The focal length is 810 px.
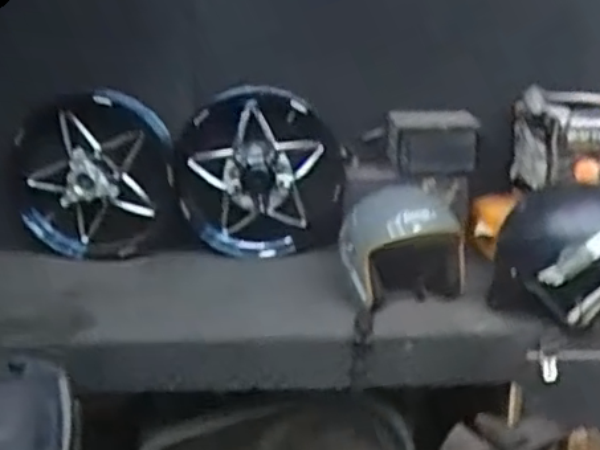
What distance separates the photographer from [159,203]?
6.230 feet

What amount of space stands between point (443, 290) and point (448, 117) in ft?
1.685

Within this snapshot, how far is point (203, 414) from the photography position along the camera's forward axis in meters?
1.691

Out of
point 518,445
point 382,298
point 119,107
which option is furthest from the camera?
point 119,107

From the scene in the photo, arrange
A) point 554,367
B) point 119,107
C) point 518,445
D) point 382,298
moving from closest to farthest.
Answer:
point 518,445 < point 554,367 < point 382,298 < point 119,107

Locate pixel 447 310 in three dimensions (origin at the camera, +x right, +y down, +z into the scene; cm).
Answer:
(29.1, 16.9, 159.8)

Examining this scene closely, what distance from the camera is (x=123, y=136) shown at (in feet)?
6.050

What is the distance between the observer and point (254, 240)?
6.355 ft

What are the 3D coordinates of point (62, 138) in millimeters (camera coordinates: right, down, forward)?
(-535, -196, 1833)

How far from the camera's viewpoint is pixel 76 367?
4.818ft

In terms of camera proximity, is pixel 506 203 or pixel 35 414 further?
pixel 506 203

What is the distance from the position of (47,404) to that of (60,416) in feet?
0.104

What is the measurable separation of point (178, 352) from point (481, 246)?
2.403 feet

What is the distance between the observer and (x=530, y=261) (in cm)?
151.0

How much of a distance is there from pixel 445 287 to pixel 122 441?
75.8 centimetres

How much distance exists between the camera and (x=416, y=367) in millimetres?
1528

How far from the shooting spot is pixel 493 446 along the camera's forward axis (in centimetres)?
129.7

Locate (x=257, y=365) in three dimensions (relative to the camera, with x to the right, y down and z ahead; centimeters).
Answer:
(-7.8, 26.1, 149.6)

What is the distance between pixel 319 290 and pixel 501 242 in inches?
14.91

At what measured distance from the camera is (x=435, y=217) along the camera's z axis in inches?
61.88

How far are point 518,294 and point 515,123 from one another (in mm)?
540

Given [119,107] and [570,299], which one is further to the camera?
[119,107]

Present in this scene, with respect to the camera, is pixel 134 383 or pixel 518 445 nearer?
pixel 518 445
